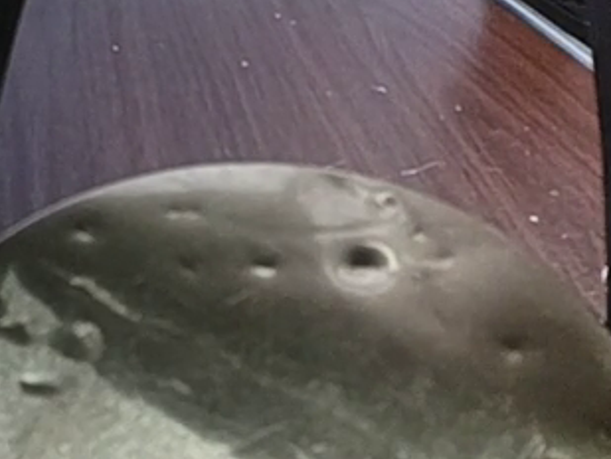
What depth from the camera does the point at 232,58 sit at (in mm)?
278

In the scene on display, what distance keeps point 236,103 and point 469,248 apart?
181 mm

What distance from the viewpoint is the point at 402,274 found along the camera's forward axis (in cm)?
7.4

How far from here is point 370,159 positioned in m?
0.222

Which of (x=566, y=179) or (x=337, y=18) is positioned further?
(x=337, y=18)

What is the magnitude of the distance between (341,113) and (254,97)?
0.112 ft

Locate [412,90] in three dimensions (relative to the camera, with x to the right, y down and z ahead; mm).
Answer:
(44, -57, 268)

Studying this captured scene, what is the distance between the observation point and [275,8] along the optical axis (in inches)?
13.05

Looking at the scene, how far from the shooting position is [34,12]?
1.042ft

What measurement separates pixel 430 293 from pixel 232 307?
2.2cm

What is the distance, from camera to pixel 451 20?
0.340m

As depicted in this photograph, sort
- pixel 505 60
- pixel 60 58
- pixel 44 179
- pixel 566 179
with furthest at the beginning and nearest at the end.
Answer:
pixel 505 60 → pixel 60 58 → pixel 566 179 → pixel 44 179

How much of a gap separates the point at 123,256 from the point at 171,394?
19 millimetres

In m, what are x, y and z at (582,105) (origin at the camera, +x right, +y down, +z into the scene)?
(0.122, -0.054, 0.273)

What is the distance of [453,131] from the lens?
9.56 inches

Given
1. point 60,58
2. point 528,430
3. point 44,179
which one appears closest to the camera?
point 528,430

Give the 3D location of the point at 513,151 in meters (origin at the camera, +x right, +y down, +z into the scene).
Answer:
(0.076, -0.028, 0.235)

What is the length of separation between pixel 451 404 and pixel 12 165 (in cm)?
18.4

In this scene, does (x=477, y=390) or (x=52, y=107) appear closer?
(x=477, y=390)

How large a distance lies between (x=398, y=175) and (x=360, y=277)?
145mm

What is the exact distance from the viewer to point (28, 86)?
0.819ft

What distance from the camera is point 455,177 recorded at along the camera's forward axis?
21.7 centimetres

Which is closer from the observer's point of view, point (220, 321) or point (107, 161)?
point (220, 321)
